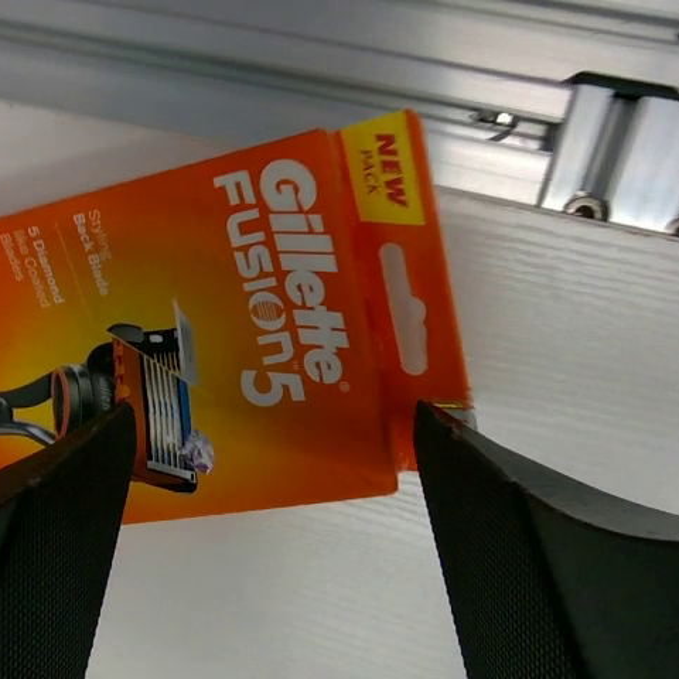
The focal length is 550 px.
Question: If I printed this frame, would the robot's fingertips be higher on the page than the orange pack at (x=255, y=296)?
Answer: No.

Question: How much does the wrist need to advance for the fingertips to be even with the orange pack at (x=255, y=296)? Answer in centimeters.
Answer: Close to 2.2 cm.

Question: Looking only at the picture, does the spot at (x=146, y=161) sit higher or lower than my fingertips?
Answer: In the picture, the spot at (x=146, y=161) appears higher than the fingertips.

